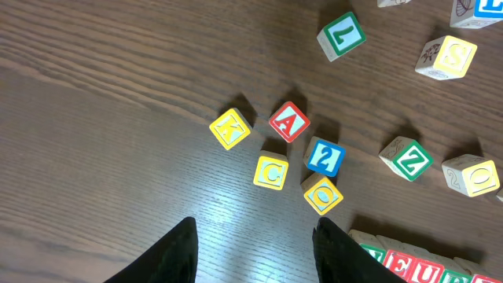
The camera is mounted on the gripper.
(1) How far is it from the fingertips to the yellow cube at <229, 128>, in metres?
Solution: 0.160
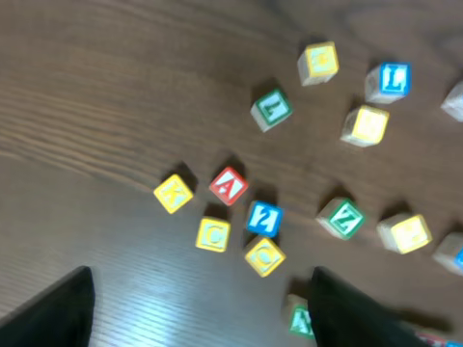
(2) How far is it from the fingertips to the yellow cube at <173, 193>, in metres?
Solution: 0.229
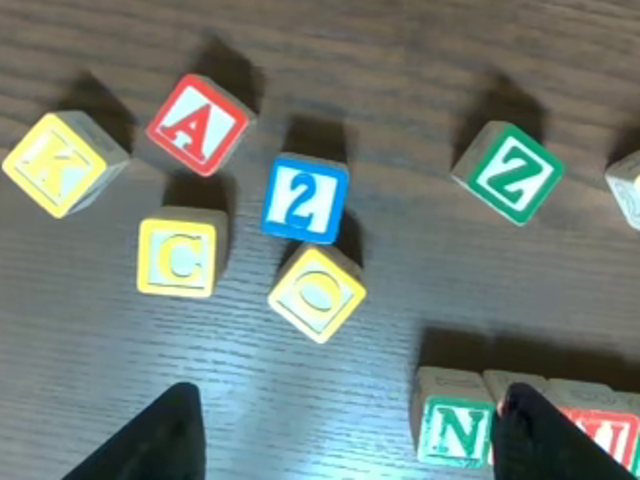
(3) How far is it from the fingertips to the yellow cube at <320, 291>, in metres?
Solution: 0.157
